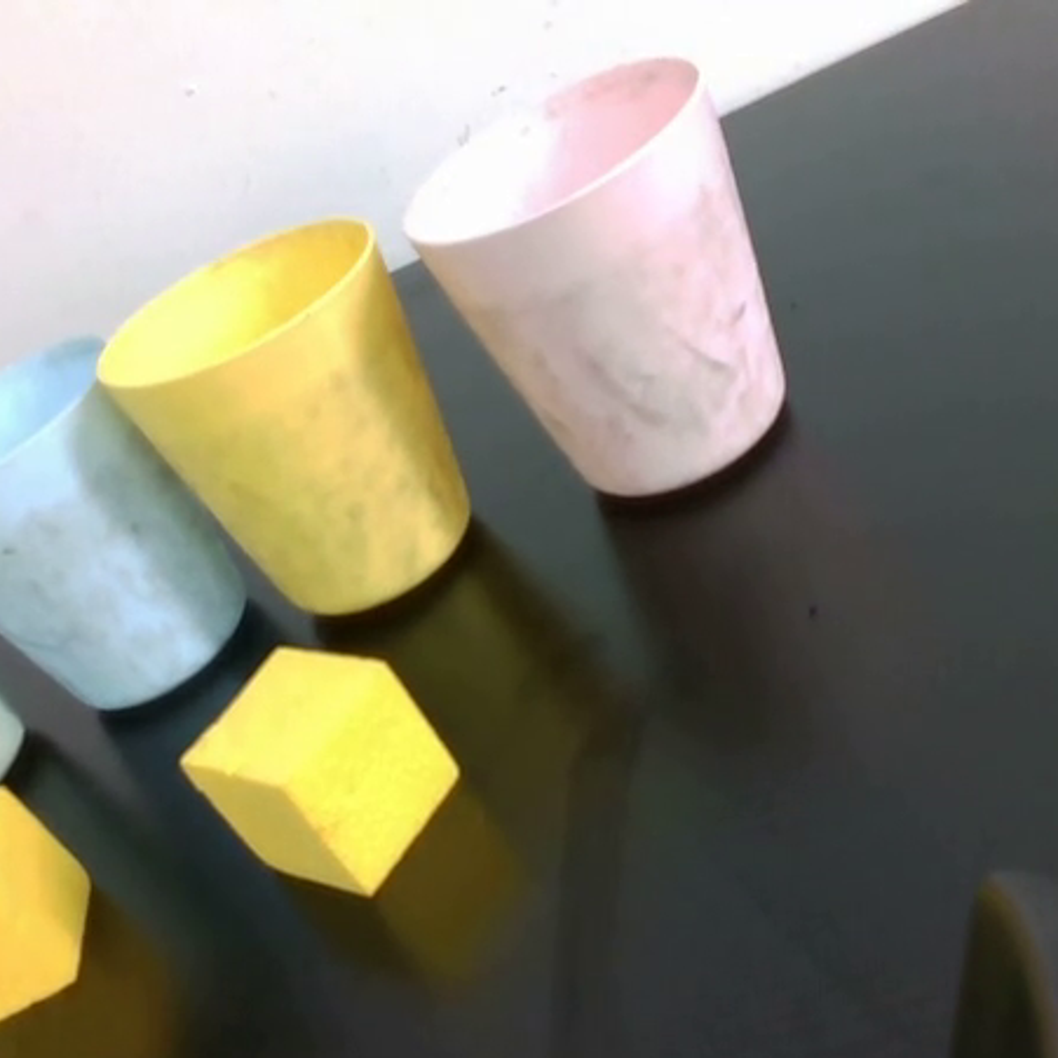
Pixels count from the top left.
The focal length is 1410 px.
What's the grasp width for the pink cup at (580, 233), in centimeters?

approximately 5.9 centimeters

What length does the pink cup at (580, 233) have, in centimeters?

approximately 9.7 centimeters

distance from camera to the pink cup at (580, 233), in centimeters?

approximately 27.3 centimeters

